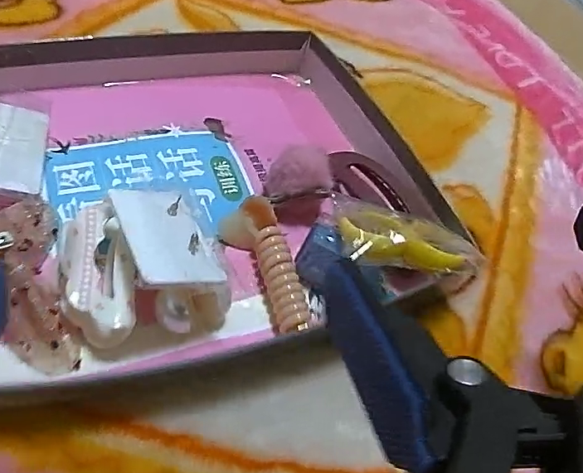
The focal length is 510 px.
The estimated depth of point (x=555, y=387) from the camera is 29 cm.
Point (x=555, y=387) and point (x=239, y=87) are 31 cm apart.
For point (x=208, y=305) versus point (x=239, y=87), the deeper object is point (x=239, y=87).
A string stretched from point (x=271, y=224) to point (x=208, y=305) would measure 6 cm.
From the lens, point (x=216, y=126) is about 34 cm away.
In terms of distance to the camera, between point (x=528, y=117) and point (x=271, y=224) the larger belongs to point (x=528, y=117).
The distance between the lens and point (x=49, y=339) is 20 cm.
